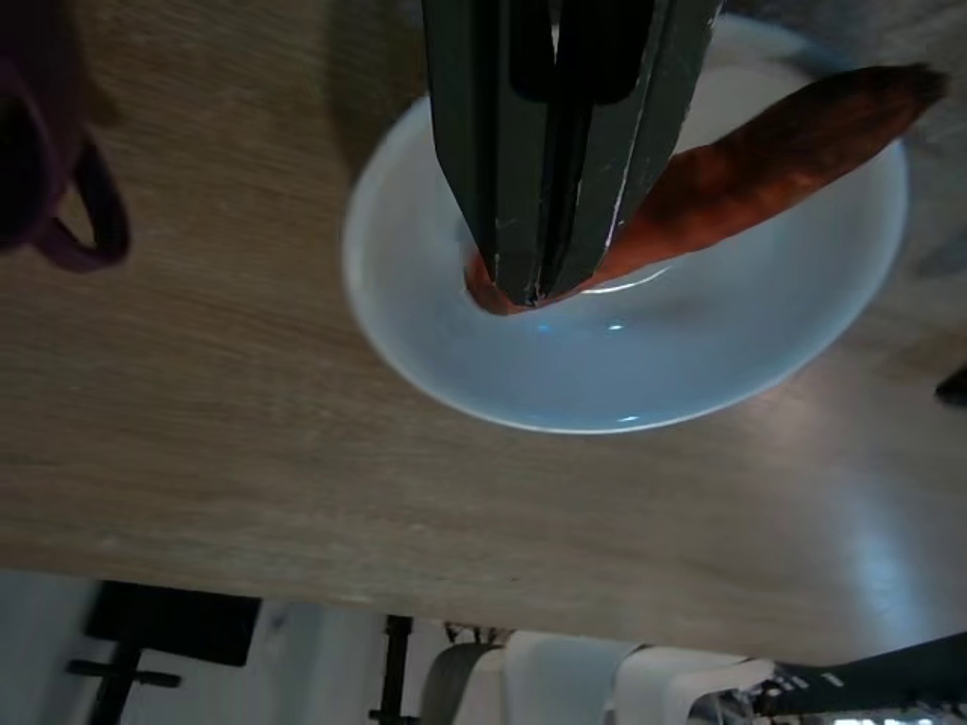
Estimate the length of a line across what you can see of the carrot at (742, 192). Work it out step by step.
True size ~ 2.1 cm
Edge pixels: (716, 142), (758, 222)
Size in pixels = sqrt((758 - 716)**2 + (222 - 142)**2) = 90 px
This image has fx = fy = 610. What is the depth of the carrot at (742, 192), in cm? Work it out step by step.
Distance = focal length * true size / size in pixels = 610 * 2.1 / 90 = 14.2 cm
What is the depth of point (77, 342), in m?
0.28
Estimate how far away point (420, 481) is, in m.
0.38
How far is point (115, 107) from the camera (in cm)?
18.5
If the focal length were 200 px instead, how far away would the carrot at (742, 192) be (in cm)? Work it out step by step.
Distance = focal length * true size / size in pixels = 200 * 2.1 / 90 = 4.7 cm
